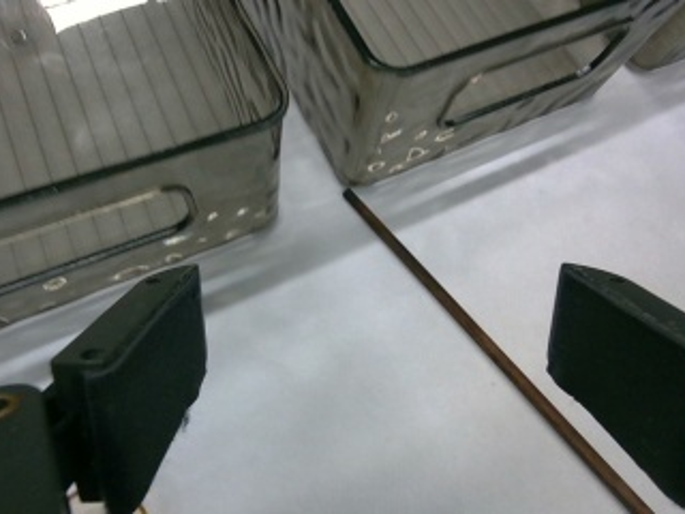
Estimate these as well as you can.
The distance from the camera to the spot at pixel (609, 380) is 76 mm.
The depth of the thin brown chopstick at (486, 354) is 186 mm.
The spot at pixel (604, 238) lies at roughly 211 mm from the camera.
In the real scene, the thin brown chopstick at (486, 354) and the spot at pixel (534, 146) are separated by 106 mm, point to point.
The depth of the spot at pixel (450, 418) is 176 mm.
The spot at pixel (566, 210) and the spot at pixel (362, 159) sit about 103 mm from each other.
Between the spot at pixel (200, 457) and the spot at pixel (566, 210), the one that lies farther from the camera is the spot at pixel (566, 210).
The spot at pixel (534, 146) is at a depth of 224 mm.
